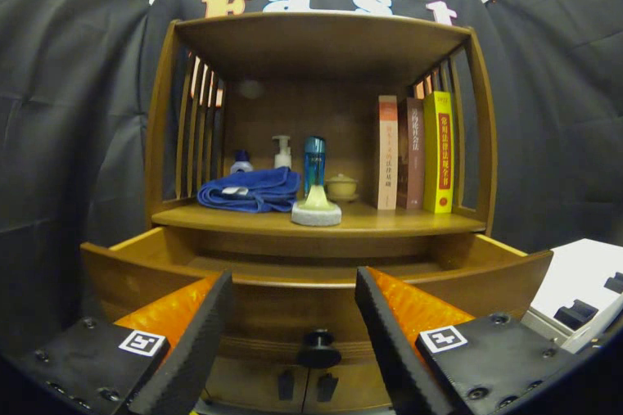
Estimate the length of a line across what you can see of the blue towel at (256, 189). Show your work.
Real size ≈ 20.0 cm
Opposite edges: (198, 191), (297, 189)
Apparent size = √((297 - 198)² + (191 - 189)²) = 99 px
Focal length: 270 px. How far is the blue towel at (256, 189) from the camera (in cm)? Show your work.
Distance from the camera = focal length × real size / apparent size = 270 × 20.0 / 99 = 54.5 cm
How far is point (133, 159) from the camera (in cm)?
102.0
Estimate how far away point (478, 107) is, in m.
0.388
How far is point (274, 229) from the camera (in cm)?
38.3
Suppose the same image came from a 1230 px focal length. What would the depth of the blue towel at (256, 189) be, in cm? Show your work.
Distance from the camera = focal length × real size / apparent size = 1230 × 20.0 / 99 = 248.5 cm
